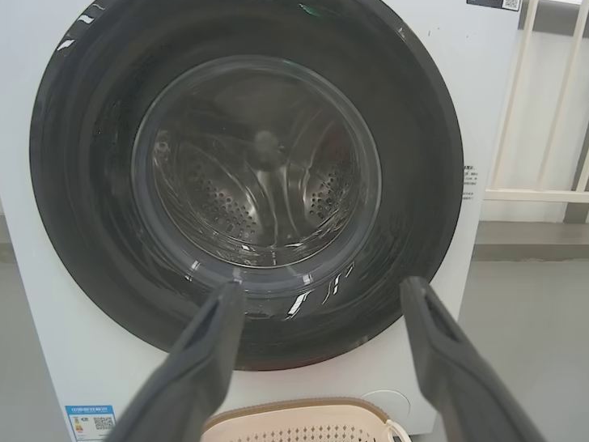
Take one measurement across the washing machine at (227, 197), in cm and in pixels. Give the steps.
Real span ≈ 60.1 cm
Endpoints: (1, 197), (480, 197)
Apparent span = 480 - 1 = 479 px
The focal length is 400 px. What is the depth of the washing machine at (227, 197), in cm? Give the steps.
Distance = focal length · real span / apparent span = 400 · 60.1 / 479 = 50.2 cm
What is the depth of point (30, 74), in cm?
41.1
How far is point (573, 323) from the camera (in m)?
1.157
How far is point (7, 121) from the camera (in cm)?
42.5
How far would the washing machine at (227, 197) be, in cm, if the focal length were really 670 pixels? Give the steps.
Distance = focal length · real span / apparent span = 670 · 60.1 / 479 = 84.1 cm
